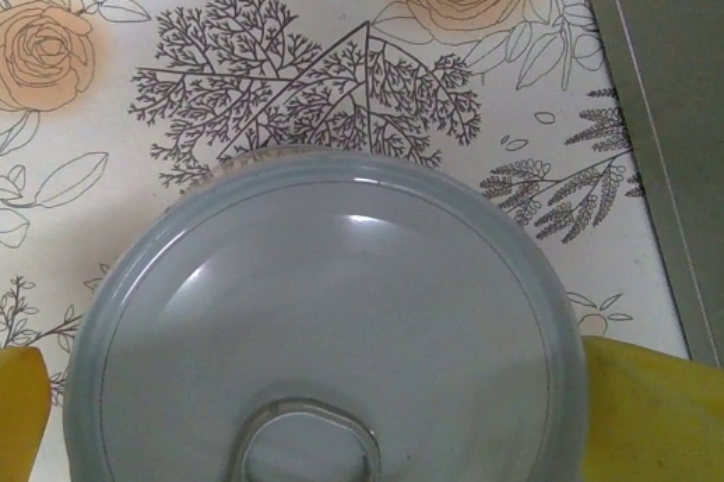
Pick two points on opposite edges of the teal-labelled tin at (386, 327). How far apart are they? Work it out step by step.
Physical size ≈ 7.4 cm
Opposite edges: (83, 327), (575, 327)
Size in the image = 575 - 83 = 492 px
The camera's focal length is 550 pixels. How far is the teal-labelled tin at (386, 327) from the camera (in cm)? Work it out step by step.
Distance = focal length · physical size / size in the image = 550 · 7.4 / 492 = 8.3 cm
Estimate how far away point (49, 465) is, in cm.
13.5
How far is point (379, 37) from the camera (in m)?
0.135
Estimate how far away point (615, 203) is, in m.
0.143
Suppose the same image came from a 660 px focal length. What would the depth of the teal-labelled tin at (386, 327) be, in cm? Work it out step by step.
Distance = focal length · physical size / size in the image = 660 · 7.4 / 492 = 9.9 cm
